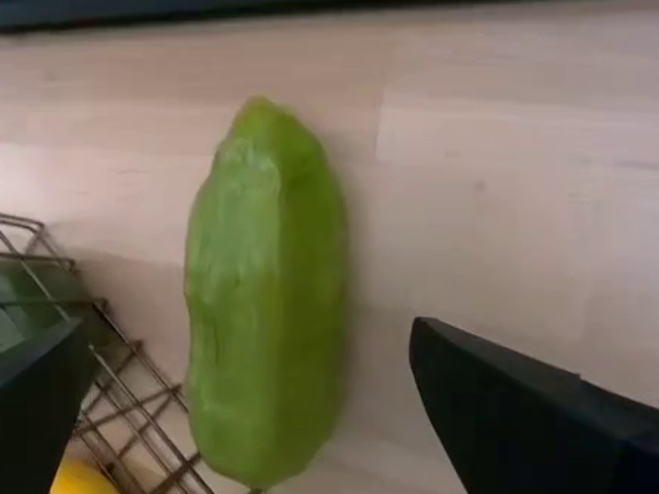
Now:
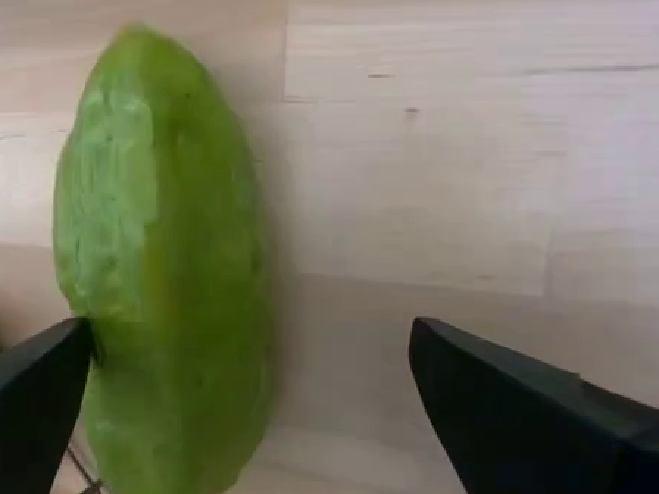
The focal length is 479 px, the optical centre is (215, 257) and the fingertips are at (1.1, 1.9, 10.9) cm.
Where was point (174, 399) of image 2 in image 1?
[271, 392]
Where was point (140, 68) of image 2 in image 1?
[270, 137]
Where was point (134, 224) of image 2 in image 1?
[259, 254]
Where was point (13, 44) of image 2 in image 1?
[146, 98]
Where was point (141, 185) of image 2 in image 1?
[267, 226]
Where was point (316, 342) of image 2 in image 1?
[381, 361]
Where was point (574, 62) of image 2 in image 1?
[620, 158]
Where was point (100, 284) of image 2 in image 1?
[225, 297]
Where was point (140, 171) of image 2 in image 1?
[266, 214]
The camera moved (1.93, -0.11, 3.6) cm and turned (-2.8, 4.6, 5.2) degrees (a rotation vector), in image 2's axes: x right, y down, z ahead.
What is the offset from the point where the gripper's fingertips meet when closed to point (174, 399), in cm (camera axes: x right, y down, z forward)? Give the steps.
In image 1: (271, 392)
Lens distortion: small
With the camera's turn undone = (271, 392) rotated by (2.8, -4.6, -5.2) degrees = (243, 362)
Shift in x = 243 − 174 = 69 px
Pixels from centre = 243 − 215 = 28 px
Depth = (focal length × move right − pixels from centre × move ahead) / shift = (479 × 1.93 − 28 × 3.6) / 69 = (924.47 − 100.8) / 69 = 823.67 / 69 = 11.9 cm
Right of the camera = (x − centre x) × depth / focal length = (174 − 215) × 11.9 / 479 = -1.0 cm
Down from the camera = (y − centre y) × depth / focal length = (399 − 257) × 11.9 / 479 = 3.5 cm
Offset = (right, down, depth) − fingertips = (-1.0, 3.5, 11.9) − (1.1, 1.9, 10.9) = (-2.1, 1.6, 1.0) cm
Between the fingers? no
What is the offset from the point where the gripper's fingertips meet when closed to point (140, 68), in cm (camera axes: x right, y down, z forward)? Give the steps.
In image 1: (270, 137)
Lens distortion: small
With the camera's turn undone = (270, 137) rotated by (2.8, -4.6, -5.2) degrees = (220, 110)
Shift in x = 220 − 140 = 80 px
Pixels from centre = 220 − 215 = 5 px
Depth = (focal length × move right − pixels from centre × move ahead) / shift = (479 × 1.93 − 5 × 3.6) / 80 = (924.47 − 18) / 80 = 906.47 / 80 = 11.3 cm
Right of the camera = (x − centre x) × depth / focal length = (140 − 215) × 11.3 / 479 = -1.8 cm
Down from the camera = (y − centre y) × depth / focal length = (68 − 257) × 11.3 / 479 = -4.5 cm
Offset = (right, down, depth) − fingertips = (-1.8, -4.5, 11.3) − (1.1, 1.9, 10.9) = (-2.9, -6.4, 0.4) cm
Between the fingers? no
